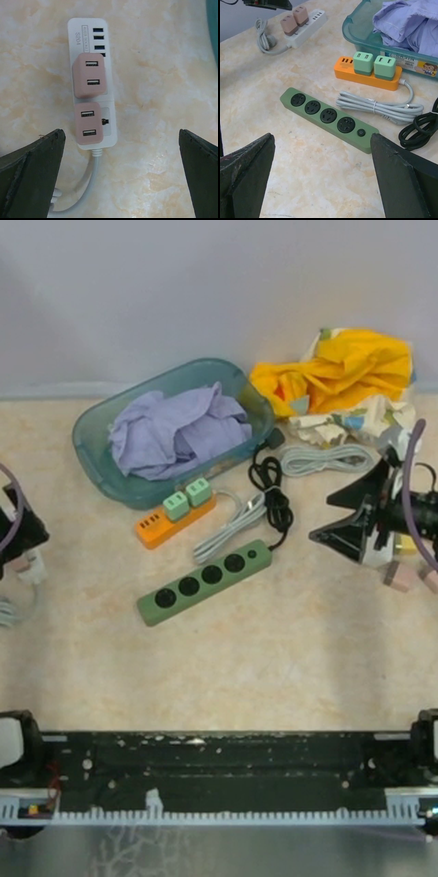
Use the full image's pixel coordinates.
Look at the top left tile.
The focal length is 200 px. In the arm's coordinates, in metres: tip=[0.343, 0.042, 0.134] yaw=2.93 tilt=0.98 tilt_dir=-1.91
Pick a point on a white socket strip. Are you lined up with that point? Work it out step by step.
White socket strip: at (85, 32)
Spot straight below the gripper: (107, 132)
Gap right in the picture ≈ -0.028 m
Gap up in the picture ≈ 0.120 m
Picture right, in the arm's axes = (cos(yaw), sin(yaw)) = (cos(2.93), sin(2.93)) = (-0.978, 0.210)
Picture up, in the arm's axes = (-sin(yaw), cos(yaw)) = (-0.210, -0.978)
Move = gap right * picture right + gap up * picture up = -0.028 * (-0.978, 0.210) + 0.120 * (-0.210, -0.978) = (0.002, -0.123) m
Target = tip + move = (0.343, 0.042) + (0.002, -0.123) = (0.345, -0.081) m
Length of the move = sqrt(0.002^2 + (-0.123)^2) = 0.123 m
Lined up (within 0.02 m)? 0.123 >= 0.02, so no
